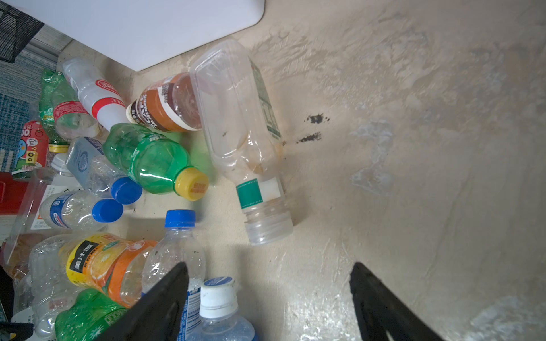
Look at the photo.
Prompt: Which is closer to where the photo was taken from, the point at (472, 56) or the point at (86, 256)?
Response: The point at (472, 56).

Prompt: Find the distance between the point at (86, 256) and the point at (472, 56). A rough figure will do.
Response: Roughly 0.42m.

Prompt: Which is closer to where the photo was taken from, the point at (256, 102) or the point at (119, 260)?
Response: The point at (256, 102).

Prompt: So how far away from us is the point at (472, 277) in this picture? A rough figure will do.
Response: Roughly 0.12m.

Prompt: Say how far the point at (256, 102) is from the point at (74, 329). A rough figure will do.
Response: Roughly 0.31m.

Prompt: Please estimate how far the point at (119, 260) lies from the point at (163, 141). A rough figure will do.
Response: Roughly 0.12m.

